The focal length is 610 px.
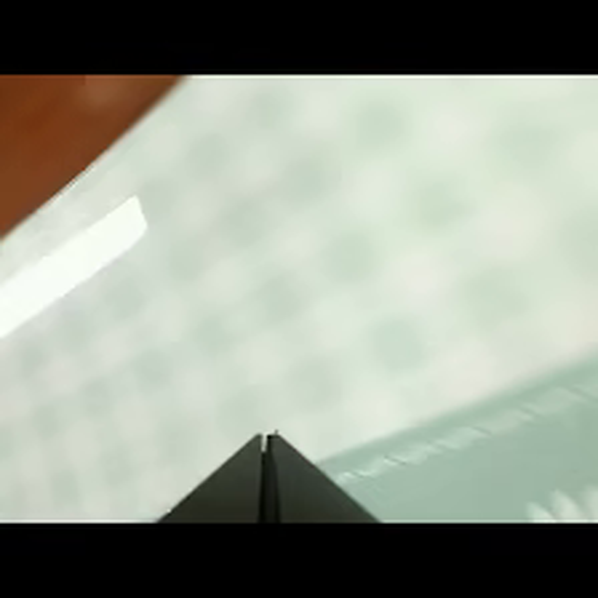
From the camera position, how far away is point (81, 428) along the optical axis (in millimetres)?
651

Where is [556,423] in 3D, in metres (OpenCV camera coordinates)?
(0.205, 0.063, 0.423)

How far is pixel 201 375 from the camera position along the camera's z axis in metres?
0.58

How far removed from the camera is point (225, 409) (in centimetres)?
56.1

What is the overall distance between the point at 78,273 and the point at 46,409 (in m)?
0.15

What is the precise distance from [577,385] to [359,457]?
0.17 meters

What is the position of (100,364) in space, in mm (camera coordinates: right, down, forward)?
(-168, 34, 645)

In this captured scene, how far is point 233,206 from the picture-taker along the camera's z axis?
0.57m

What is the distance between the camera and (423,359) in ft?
1.55

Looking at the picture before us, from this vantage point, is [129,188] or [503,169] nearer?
[503,169]

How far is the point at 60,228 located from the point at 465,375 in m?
0.47

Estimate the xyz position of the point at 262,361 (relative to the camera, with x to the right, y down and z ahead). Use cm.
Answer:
(0.3, 2.6, 54.5)

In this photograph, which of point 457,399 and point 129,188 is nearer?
point 457,399

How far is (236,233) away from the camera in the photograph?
0.57 m

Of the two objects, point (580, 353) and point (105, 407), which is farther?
point (105, 407)

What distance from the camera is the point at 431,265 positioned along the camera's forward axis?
1.565 ft

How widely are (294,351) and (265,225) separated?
0.12 m

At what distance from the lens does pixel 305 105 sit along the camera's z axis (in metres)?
0.54

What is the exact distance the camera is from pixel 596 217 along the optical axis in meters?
0.42

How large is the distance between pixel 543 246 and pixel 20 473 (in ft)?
1.90

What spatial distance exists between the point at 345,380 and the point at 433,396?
0.07 metres
